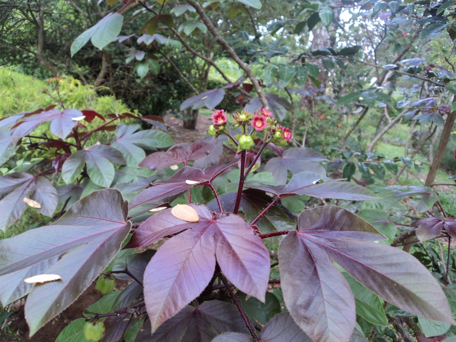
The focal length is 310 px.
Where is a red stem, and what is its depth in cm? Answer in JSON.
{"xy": [240, 182], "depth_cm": 28.5}
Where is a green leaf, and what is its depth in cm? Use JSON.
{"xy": [138, 142], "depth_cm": 52.7}
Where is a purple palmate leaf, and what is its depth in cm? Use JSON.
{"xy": [200, 260], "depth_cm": 21.1}
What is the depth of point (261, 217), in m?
0.315
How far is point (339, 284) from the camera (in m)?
0.204
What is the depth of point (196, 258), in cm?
21.1
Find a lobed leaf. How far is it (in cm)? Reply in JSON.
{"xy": [178, 155], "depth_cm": 40.5}
